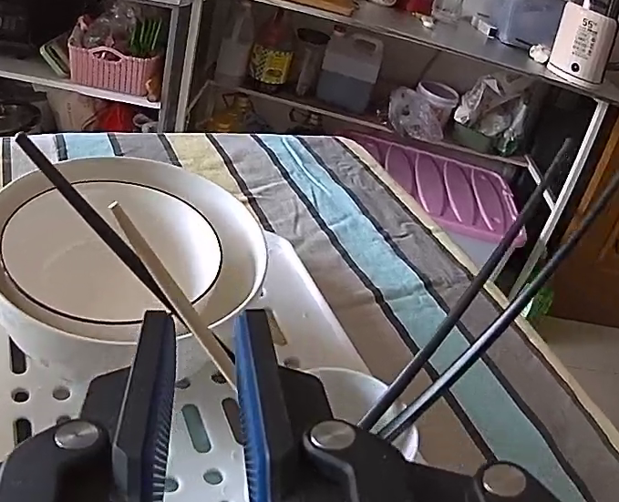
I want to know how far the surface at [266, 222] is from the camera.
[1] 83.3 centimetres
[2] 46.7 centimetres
2
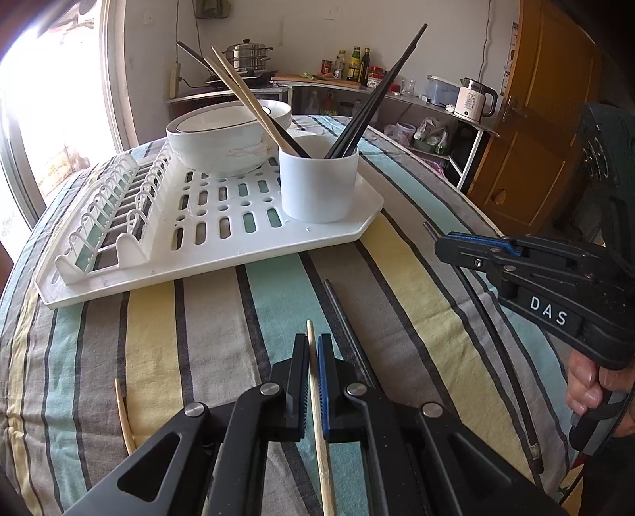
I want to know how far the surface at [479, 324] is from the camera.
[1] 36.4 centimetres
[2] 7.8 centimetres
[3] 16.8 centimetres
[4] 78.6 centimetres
3
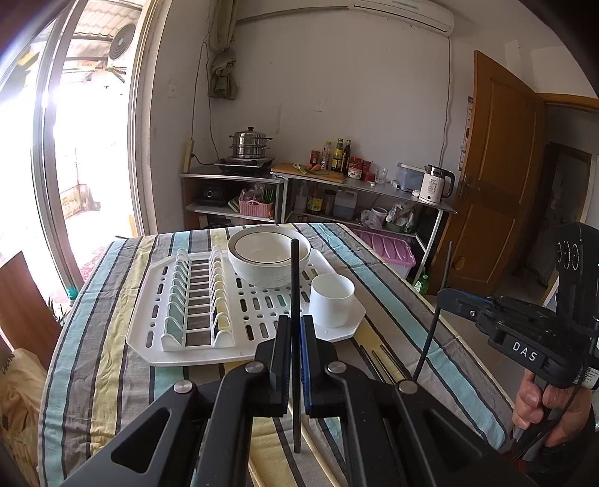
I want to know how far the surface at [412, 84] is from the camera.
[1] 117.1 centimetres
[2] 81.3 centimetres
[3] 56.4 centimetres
1
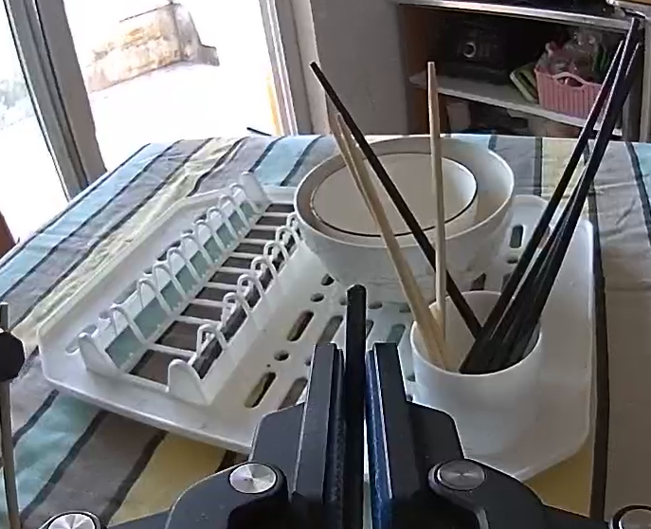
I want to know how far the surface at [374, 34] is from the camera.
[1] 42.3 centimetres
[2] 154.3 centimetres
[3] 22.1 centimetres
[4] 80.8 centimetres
2
